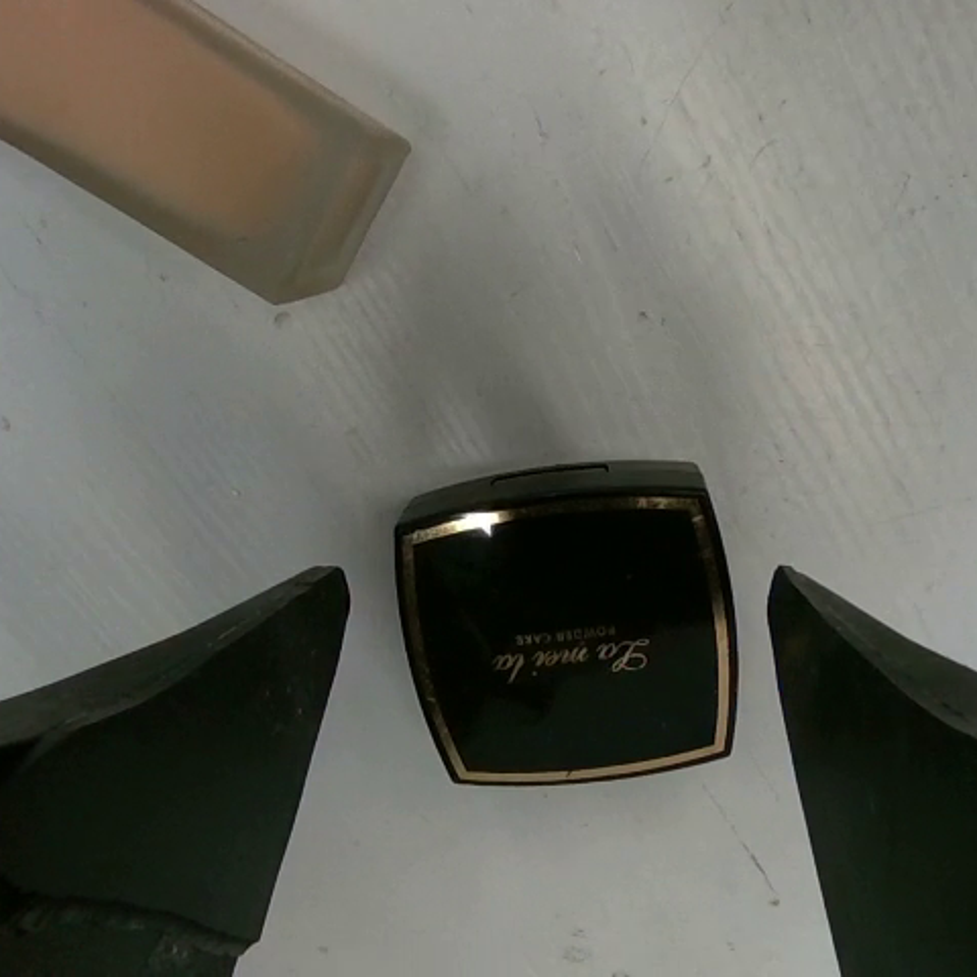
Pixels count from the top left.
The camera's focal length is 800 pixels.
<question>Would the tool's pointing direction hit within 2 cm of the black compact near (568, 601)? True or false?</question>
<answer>true</answer>
